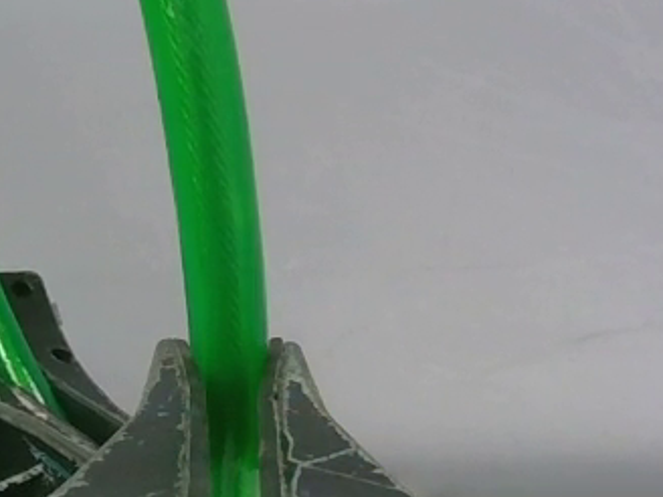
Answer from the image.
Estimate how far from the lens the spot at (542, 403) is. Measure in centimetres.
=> 73.1 centimetres
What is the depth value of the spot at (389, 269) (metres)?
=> 0.664 metres
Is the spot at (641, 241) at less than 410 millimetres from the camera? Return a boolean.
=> False
